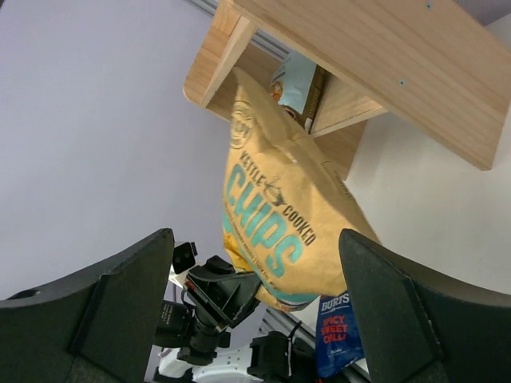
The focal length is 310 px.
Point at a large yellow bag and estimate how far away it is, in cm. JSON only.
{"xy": [290, 205], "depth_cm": 26.4}
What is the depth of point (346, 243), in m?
0.138
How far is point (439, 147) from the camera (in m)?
0.595
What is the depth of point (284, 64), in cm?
67.1
